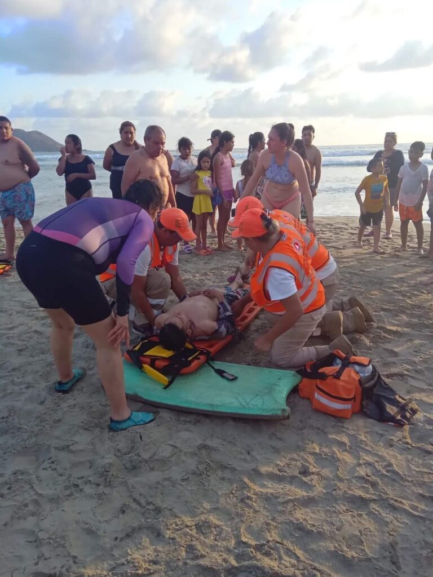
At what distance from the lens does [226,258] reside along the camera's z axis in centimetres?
666

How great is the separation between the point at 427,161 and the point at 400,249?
2167 centimetres

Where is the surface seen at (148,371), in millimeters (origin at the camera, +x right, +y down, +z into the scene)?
(-508, 622, 3221)

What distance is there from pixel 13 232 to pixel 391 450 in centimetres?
569

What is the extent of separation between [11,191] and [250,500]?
551 cm

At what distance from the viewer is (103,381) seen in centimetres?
261

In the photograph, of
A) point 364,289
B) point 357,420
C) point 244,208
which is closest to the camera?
point 357,420

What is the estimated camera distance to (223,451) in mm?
2600

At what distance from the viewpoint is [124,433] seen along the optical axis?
9.00ft

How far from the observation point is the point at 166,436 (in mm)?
2721

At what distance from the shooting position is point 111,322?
253cm

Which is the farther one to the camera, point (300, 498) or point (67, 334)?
point (67, 334)

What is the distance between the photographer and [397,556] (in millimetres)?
1955

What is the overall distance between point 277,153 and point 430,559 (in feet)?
12.7

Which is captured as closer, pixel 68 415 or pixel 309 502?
pixel 309 502

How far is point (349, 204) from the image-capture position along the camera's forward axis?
13.3 m

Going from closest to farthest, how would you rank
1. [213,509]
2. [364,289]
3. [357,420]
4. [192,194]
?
[213,509] → [357,420] → [364,289] → [192,194]

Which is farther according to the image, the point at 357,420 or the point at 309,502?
the point at 357,420

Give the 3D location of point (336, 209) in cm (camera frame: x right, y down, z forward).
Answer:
(346, -229, 1245)

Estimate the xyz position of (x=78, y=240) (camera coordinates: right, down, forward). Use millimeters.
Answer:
(-761, -262, 2365)

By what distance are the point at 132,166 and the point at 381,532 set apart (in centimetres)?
406

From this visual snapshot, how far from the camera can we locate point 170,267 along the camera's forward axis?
13.6 feet

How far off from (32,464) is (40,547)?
1.96ft
